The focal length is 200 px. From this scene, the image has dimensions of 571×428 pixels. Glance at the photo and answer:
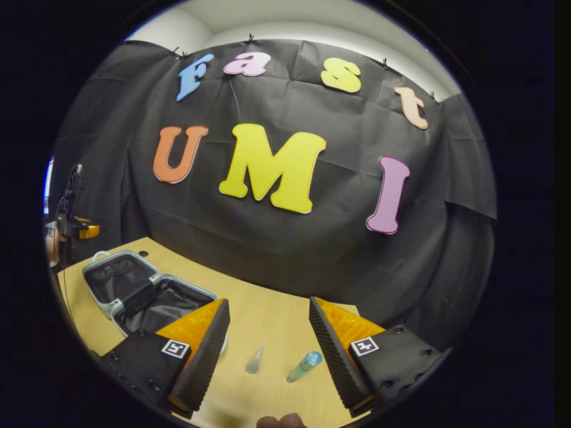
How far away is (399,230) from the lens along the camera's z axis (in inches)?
25.31

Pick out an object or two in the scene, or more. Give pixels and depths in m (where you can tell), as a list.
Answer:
- cable (66,202)
- wooden table (269,309): 0.586 m
- small clear bottle (255,359)
- blue-capped bottle (304,366)

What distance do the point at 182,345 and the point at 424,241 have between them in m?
0.839

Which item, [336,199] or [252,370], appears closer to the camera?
[252,370]

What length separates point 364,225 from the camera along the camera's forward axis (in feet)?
2.144

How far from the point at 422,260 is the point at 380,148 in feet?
1.699

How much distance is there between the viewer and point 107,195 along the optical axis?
0.567 metres

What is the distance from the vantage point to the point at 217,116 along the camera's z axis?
0.656 m

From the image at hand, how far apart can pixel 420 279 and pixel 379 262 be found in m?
0.254

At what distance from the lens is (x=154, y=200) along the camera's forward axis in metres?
0.658

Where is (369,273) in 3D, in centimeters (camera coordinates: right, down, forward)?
(33.4, 25.0, 68.2)

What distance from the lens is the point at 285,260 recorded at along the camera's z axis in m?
0.713

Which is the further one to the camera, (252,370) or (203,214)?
(203,214)

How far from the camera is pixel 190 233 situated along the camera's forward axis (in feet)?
2.428

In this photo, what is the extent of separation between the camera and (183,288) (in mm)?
491

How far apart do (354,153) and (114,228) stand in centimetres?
102.3

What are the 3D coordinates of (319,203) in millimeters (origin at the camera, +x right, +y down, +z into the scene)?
(115, -45, 662)
